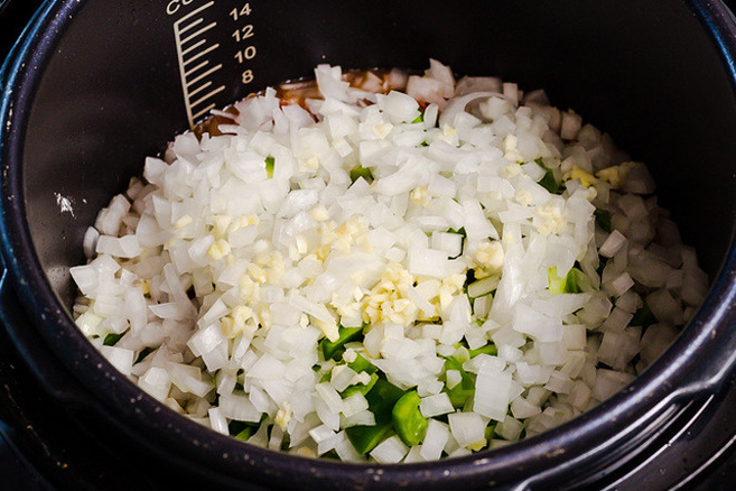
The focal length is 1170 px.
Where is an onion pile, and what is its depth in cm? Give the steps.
Location: (385, 271)
Opposite edges: (76, 280), (695, 258)
Size in the image = √((695 - 76)² + (280 - 258)²) = 619 px
Real size ≈ 21.0 cm
Depth = focal length × real size / size in the image = 1170 × 21.0 / 619 = 39.7 cm
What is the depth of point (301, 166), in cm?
42.4
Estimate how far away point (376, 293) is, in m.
0.387
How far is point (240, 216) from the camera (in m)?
0.408
